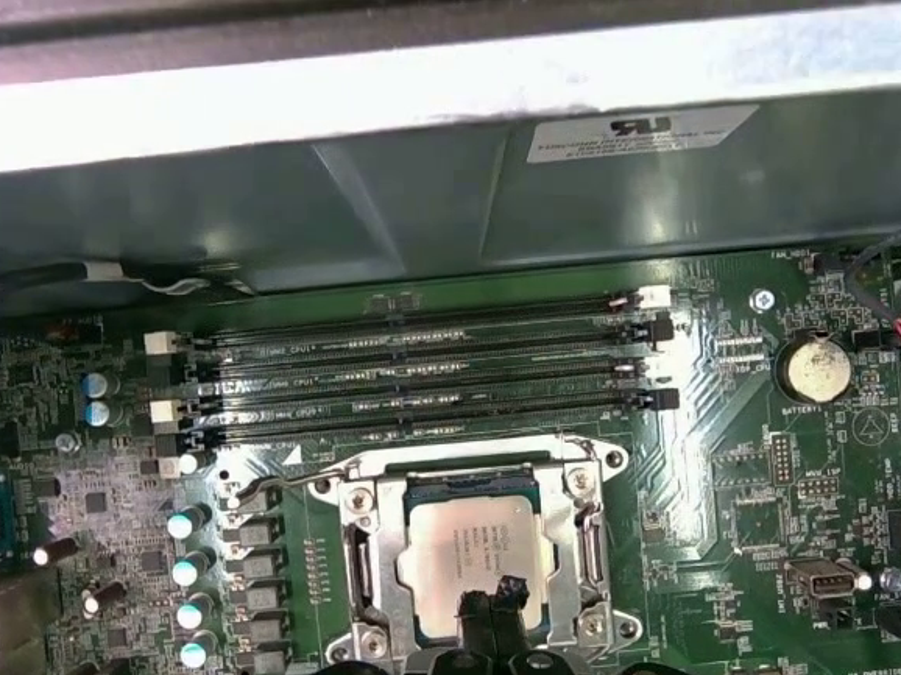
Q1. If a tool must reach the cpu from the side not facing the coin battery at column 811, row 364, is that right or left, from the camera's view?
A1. Left.

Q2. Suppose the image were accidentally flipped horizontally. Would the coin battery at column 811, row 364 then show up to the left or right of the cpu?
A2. Left.

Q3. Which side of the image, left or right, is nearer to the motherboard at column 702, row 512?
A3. Right.

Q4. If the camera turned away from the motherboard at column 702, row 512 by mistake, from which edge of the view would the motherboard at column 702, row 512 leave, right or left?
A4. Right.

